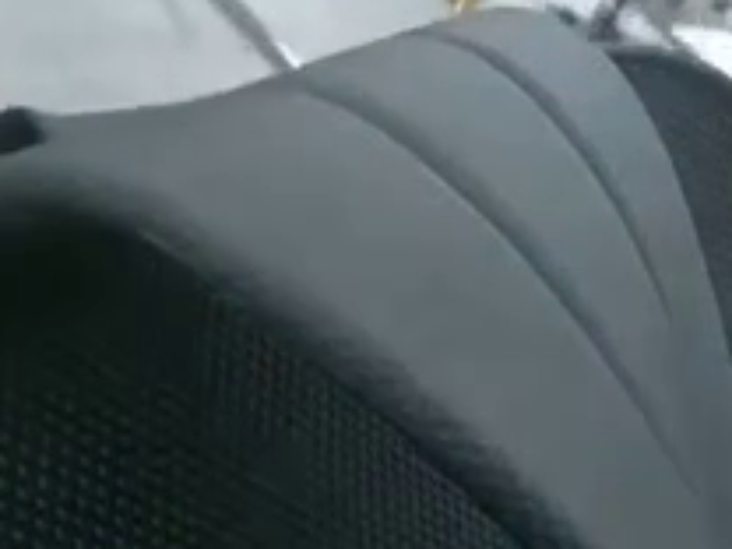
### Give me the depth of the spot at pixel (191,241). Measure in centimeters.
Somewhere near 8.2 centimeters.

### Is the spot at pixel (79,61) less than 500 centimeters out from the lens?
yes

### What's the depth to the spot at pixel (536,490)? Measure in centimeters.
7.6 centimeters or so.

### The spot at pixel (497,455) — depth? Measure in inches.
3.0 inches.

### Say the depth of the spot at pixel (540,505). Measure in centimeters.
Estimated at 7.6 centimeters.

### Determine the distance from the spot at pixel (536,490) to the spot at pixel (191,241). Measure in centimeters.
Roughly 2.9 centimeters.

